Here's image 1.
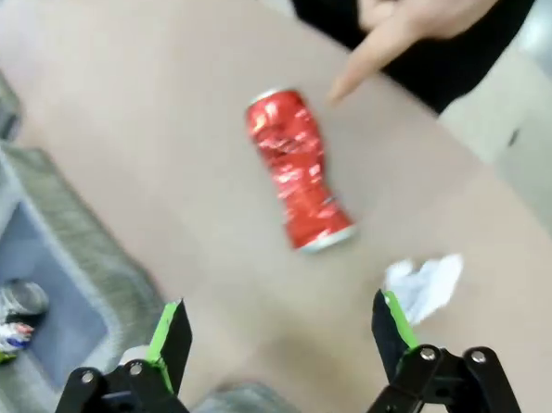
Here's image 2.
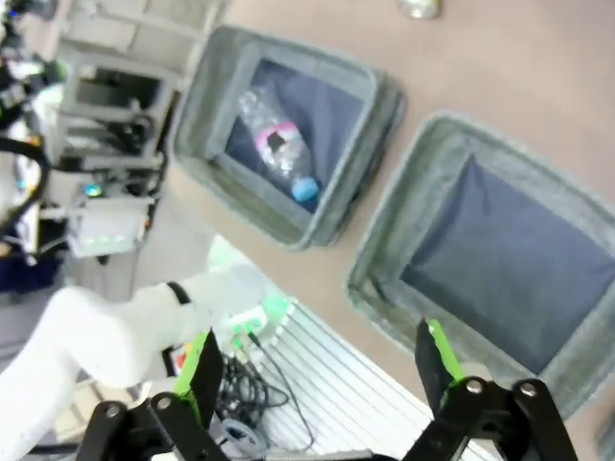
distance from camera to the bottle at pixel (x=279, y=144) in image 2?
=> Looks like 44.1 centimeters.
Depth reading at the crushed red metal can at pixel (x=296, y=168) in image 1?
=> 24.6 centimeters, roughly.
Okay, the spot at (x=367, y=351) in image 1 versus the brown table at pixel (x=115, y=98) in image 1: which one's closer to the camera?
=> The nearer one is the spot at (x=367, y=351) in image 1.
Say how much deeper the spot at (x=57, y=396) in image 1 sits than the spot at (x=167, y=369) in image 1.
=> Around 17.6 centimeters deeper.
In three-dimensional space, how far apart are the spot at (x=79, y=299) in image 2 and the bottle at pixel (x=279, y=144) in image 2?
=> Roughly 38.3 centimeters.
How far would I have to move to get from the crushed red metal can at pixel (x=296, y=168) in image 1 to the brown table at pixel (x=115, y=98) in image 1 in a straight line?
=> roughly 22.9 centimeters
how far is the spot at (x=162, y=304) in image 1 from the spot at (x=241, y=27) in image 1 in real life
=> That's roughly 28.6 centimeters.
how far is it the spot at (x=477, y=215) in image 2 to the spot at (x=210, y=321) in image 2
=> Roughly 48.7 centimeters in a straight line.
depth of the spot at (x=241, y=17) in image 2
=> I'd say 53.1 centimeters.
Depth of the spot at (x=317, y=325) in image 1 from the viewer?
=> Close to 26.6 centimeters.
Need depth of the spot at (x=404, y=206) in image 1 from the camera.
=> Depth: 27.1 centimeters.
